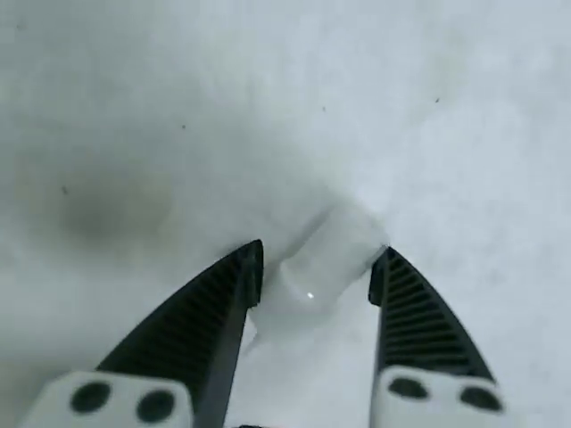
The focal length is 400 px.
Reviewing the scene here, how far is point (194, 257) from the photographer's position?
5.64 inches

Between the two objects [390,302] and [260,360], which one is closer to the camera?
[390,302]

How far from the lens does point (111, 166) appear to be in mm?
129

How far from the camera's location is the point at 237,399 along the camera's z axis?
0.173 m

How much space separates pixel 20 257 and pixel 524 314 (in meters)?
0.186

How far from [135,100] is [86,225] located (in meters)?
0.047

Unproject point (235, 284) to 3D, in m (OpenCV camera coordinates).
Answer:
(-0.017, 0.020, 0.116)

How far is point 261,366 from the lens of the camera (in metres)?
0.166

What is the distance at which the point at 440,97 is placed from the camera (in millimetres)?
121

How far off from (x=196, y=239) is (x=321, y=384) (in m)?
0.083

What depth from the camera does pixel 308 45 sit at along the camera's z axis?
0.378 feet

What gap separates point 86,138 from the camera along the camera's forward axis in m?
0.126

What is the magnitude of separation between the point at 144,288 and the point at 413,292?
0.096 metres

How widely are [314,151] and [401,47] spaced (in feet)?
0.127

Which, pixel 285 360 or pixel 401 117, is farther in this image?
pixel 285 360

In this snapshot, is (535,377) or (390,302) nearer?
(390,302)

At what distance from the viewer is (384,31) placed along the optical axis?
11.4cm

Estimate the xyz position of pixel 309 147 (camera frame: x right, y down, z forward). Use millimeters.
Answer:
(5, -21, 128)

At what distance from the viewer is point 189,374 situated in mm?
84

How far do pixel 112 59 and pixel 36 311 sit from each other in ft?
0.328

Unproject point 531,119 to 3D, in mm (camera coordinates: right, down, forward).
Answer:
(73, -29, 123)
